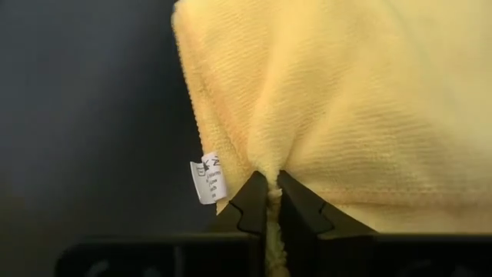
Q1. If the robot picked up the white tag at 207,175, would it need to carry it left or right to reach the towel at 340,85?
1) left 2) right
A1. 2

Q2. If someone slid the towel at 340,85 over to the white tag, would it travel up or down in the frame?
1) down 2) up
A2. 1

